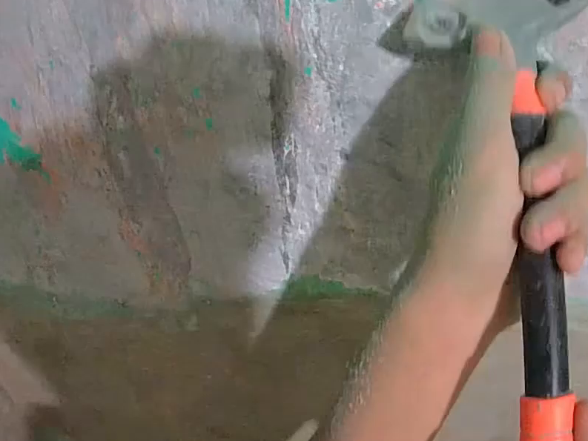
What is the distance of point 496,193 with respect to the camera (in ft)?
0.523

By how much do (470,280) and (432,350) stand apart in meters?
0.040

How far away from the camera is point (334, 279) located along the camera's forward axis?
0.337 m

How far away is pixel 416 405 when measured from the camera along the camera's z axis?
0.671 ft

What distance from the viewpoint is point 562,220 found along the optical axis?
0.150 m

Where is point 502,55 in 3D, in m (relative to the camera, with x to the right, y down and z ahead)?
(0.085, -0.072, 0.170)

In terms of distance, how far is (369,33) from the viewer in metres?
0.233

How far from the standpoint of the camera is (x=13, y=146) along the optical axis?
0.310 meters

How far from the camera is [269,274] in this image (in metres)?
0.347

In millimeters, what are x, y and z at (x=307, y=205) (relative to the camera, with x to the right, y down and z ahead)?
(9, -10, 306)

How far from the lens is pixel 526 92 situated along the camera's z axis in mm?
170

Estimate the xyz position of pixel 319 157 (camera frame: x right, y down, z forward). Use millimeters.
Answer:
(15, -39, 283)

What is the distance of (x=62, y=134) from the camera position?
0.300 metres
